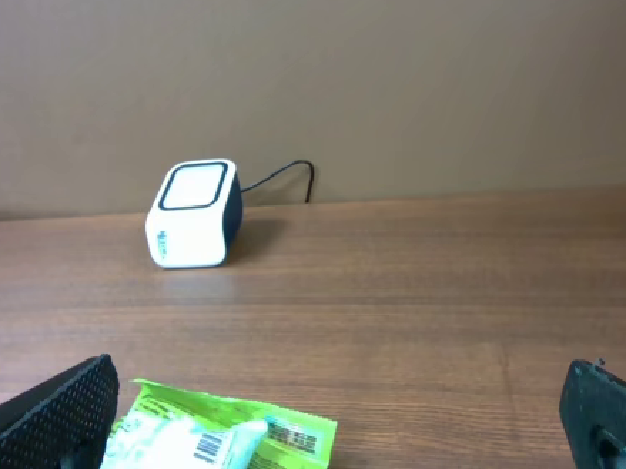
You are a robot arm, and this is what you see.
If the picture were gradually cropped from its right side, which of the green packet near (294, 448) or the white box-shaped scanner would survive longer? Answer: the white box-shaped scanner
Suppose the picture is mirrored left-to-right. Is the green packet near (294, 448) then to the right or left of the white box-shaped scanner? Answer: left
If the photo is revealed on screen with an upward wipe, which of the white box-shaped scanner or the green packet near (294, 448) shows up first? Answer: the green packet
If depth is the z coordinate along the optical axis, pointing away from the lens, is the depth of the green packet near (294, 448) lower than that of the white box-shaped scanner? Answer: yes
